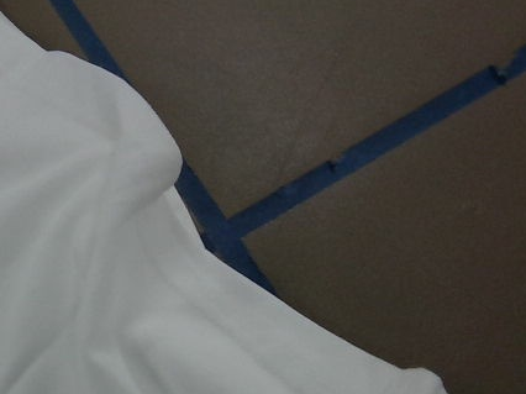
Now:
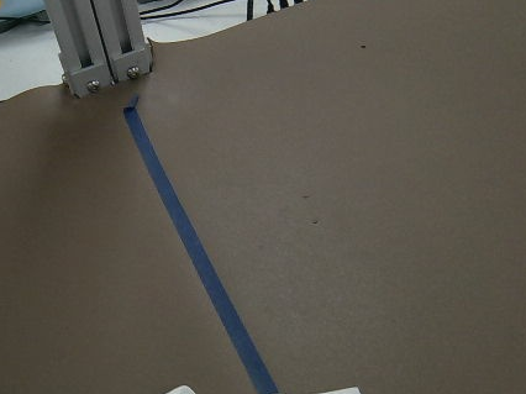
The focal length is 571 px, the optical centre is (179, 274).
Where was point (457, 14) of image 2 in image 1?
out of view
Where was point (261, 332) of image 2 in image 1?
[109, 28]
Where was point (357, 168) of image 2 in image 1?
out of view
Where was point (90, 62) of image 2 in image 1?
out of view
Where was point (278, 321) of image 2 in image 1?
[127, 13]
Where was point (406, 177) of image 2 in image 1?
out of view
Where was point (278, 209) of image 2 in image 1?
out of view
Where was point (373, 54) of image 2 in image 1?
out of view
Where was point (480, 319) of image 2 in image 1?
out of view
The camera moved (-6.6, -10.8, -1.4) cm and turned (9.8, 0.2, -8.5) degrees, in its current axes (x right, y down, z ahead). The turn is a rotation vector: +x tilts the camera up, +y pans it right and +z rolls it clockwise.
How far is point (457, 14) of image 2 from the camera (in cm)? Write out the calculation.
Same point in image 1: out of view, so can't triangulate
Depth by eye ≈ 44.3 cm
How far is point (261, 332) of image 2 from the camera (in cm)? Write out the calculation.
Same point in image 1: (109, 28)
Lens distortion: small
Without the rotation = (109, 28) rotated by (-9.8, -0.2, 8.5) degrees = (139, 129)
Disparity in y = 129 − 332 = -203 px
Pixels from centre = 129 − 274 = -145 px
Depth = (focal length × move down − pixels from centre × move ahead) / disparity = (571 × (-10.8) − (-145) × (-1.4)) / (-203) = (-6166.8 − 203) / (-203) = -6369.8 / (-203) = 31.4 cm
